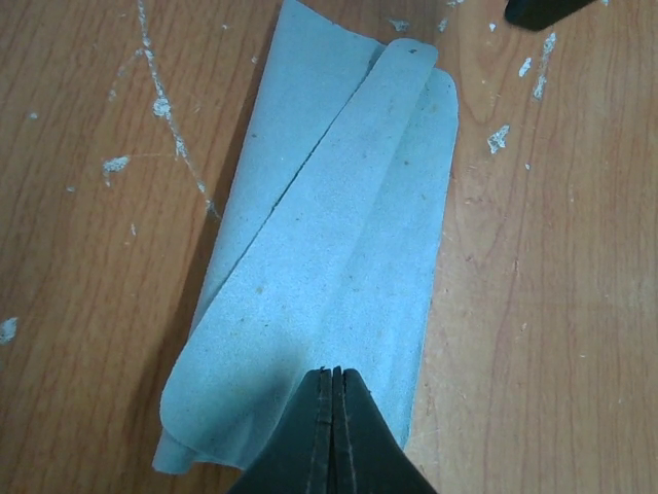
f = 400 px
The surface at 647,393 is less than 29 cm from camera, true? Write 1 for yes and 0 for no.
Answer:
1
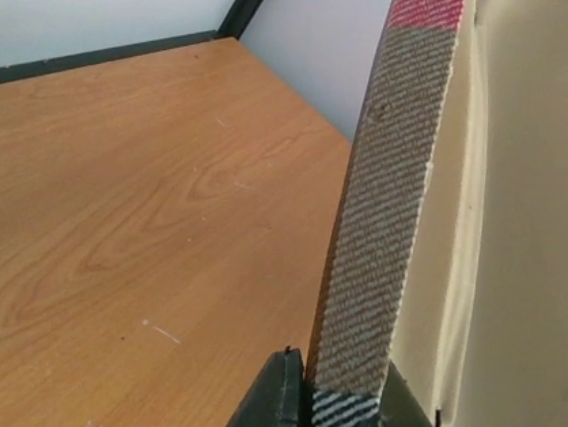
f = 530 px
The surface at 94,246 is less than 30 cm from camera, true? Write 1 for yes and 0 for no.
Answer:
0
